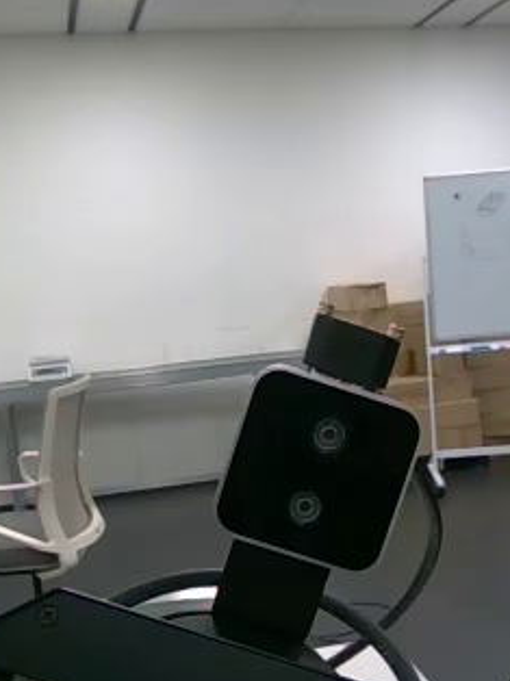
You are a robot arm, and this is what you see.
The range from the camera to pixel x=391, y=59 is 5.29m.
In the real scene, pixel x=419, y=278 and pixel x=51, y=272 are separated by 2.20m, point to point.
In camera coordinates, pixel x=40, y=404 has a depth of 4.76m.
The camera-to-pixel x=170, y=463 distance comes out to 5.00m.
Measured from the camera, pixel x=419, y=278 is 5.32m away.
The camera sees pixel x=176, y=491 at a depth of 5.07m.
